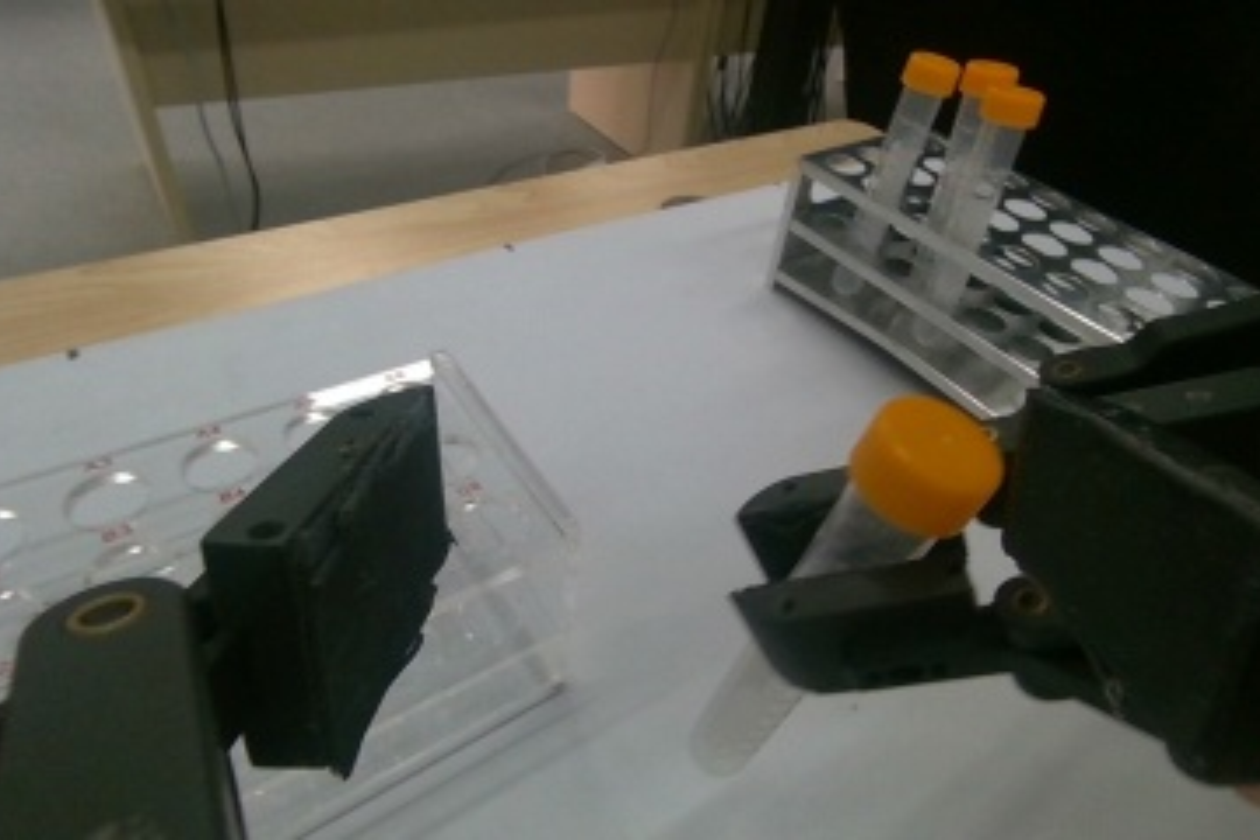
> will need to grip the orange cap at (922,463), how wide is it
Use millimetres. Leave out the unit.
19
